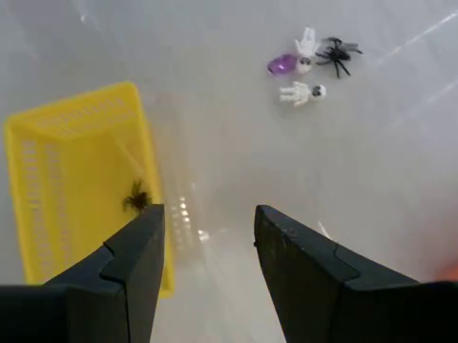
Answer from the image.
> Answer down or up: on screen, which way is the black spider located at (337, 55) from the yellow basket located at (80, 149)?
up
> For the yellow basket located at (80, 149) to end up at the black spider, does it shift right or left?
right
